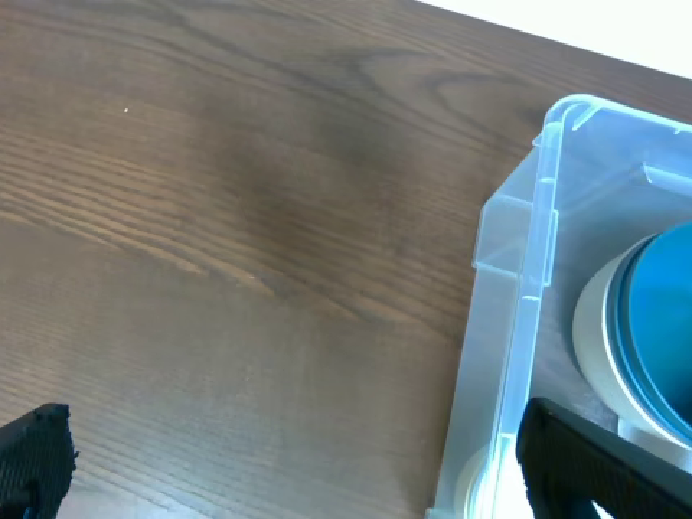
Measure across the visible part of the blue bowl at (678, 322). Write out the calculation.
Physical size ~ 14.7 cm
Edges: (678, 227), (678, 437)
Size in pixels = 437 - 227 = 210 px
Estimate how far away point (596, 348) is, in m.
0.340
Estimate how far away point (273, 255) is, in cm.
40.8
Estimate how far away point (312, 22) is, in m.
0.481
